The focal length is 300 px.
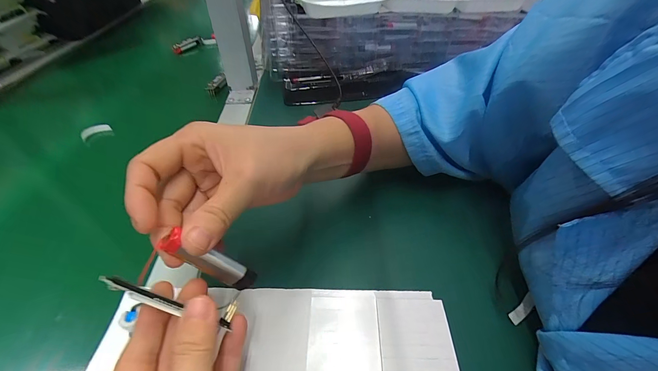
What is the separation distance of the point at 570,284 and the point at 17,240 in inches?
36.69

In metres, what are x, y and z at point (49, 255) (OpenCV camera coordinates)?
(-0.642, 0.161, 0.686)

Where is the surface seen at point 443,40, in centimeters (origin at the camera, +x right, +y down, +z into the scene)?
(16.8, -21.4, 44.1)

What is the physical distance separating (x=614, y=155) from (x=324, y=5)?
0.321m

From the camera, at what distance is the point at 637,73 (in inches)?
5.65

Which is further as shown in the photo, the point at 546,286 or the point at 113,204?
the point at 113,204

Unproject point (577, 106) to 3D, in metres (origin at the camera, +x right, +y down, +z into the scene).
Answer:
(0.138, -0.044, 0.166)

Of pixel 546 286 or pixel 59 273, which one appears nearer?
pixel 546 286

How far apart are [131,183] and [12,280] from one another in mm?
783

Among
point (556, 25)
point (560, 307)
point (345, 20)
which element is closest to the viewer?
point (560, 307)

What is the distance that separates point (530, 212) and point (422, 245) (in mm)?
103

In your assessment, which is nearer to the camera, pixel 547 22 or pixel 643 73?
pixel 643 73

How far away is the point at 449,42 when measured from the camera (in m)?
0.446

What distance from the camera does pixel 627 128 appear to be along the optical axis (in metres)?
0.148

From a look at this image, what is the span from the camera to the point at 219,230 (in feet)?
0.536

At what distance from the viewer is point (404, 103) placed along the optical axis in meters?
0.271

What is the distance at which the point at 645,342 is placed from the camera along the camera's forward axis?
5.38 inches

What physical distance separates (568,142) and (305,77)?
1.212ft

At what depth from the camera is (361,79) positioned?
0.446 m

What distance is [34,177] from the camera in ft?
2.059

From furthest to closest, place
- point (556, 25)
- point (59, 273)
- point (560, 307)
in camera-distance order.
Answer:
point (59, 273) → point (556, 25) → point (560, 307)

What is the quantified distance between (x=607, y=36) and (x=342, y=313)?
235 millimetres

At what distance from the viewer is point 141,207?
0.516 feet
